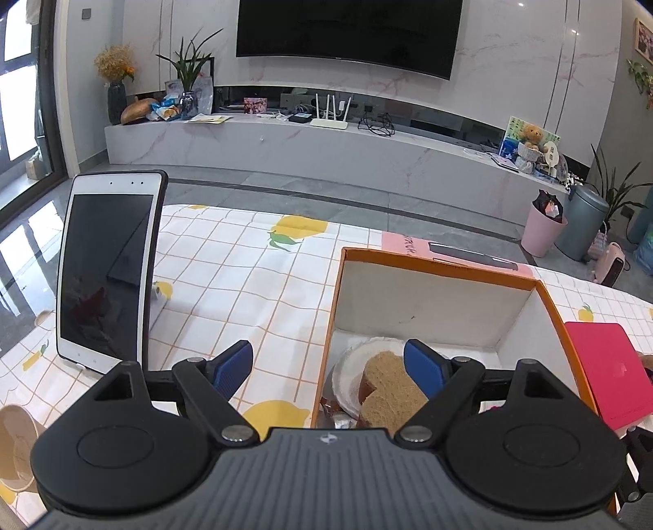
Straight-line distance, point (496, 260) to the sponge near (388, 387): 37.3 centimetres.
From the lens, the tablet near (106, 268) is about 23.0 centimetres away.
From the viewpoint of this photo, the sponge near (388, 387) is 21.0 centimetres away.
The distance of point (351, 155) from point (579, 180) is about 149.7 centimetres.
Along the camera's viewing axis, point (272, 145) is 151.1 centimetres out.
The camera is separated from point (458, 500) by 3.9 centimetres.
